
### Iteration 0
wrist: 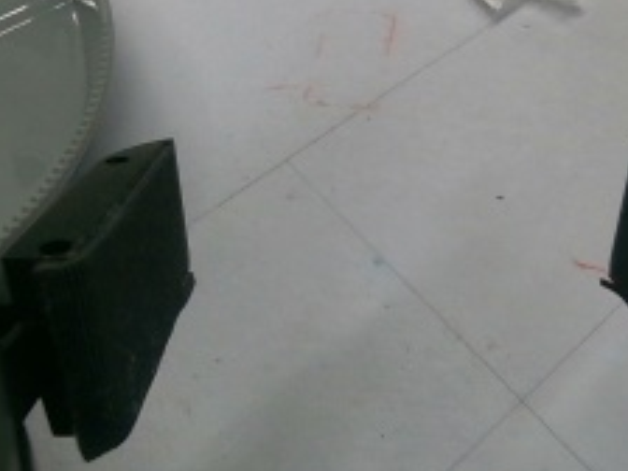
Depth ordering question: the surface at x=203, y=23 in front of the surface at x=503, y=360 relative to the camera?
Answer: No

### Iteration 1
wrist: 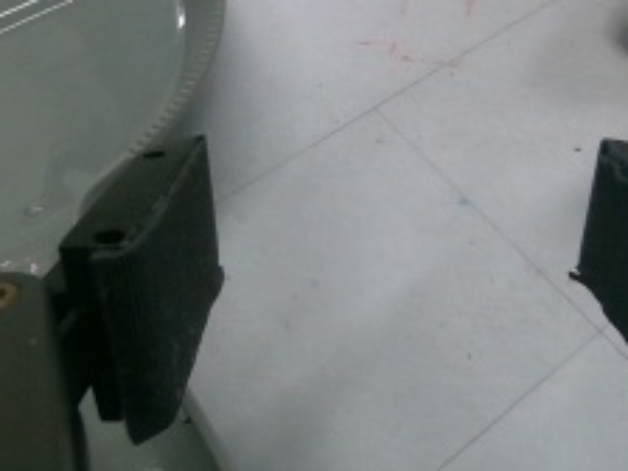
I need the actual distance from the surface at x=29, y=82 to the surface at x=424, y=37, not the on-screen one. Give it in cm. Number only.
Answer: 13.1
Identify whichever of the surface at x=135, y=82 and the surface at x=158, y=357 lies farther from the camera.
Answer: surface at x=135, y=82
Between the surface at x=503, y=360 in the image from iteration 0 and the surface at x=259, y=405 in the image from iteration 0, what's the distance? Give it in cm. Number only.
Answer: 6.0
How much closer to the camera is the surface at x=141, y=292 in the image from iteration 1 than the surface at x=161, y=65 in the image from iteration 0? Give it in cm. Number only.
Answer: 12.5
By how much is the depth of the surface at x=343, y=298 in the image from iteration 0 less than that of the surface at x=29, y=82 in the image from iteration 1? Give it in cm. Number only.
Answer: 4.8
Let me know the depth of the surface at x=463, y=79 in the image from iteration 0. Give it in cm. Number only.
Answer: 19.1
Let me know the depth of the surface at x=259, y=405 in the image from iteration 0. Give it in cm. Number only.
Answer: 14.7
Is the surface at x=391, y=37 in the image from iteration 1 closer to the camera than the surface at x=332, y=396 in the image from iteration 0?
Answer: No
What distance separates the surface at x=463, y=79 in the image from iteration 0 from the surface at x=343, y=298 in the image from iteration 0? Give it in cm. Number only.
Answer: 8.4
